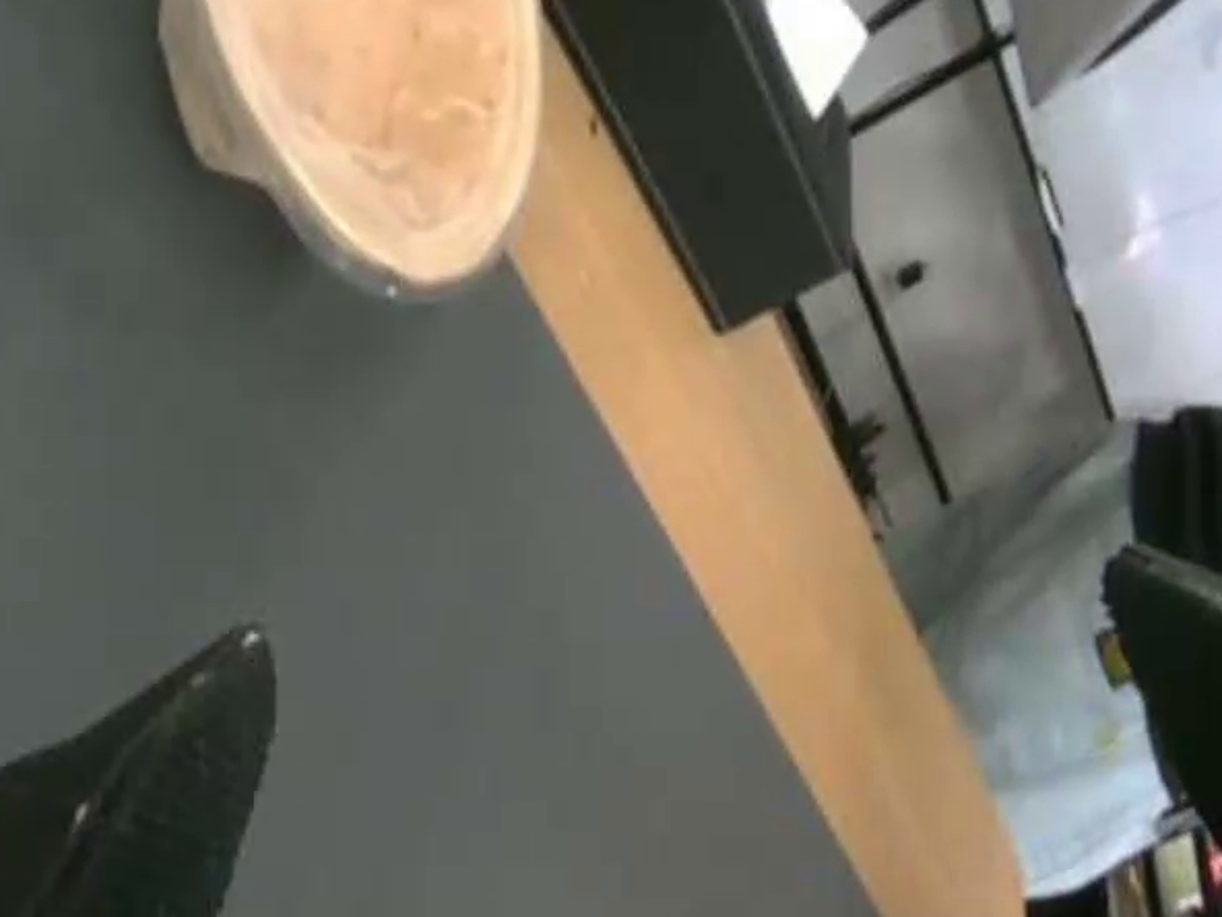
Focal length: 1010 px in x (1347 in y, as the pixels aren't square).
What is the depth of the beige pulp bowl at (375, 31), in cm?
35.8
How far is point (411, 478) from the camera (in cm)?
37.4
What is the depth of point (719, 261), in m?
0.616
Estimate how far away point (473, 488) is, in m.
0.405
